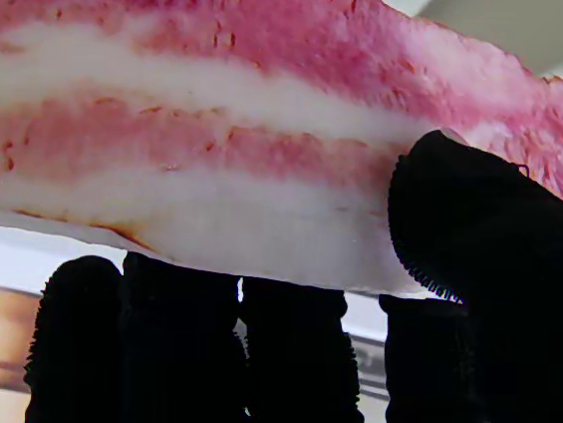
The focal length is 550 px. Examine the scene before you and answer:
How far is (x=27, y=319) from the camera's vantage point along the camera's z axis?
13.96 inches

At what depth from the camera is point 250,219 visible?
96 mm

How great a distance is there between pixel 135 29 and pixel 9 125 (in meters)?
0.025

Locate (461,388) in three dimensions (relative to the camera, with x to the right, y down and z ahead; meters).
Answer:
(0.037, 0.036, 0.105)

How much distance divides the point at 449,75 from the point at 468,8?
86 mm

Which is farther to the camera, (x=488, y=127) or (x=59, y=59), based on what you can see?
(x=488, y=127)

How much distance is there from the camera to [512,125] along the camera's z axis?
0.115m

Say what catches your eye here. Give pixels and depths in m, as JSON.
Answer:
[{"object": "slice", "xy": [198, 124], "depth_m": 0.095}]

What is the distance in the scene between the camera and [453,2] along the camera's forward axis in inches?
7.41

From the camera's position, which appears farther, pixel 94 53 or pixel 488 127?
pixel 488 127

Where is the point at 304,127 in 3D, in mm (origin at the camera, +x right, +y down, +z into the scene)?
(5, -15, 100)

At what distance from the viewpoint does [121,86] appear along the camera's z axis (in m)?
0.093

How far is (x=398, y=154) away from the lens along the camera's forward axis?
0.105 meters

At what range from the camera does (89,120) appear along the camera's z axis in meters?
0.091

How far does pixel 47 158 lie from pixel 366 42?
0.060 metres

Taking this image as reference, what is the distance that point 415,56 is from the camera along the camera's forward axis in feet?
0.356

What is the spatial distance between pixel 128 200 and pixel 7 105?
22 mm
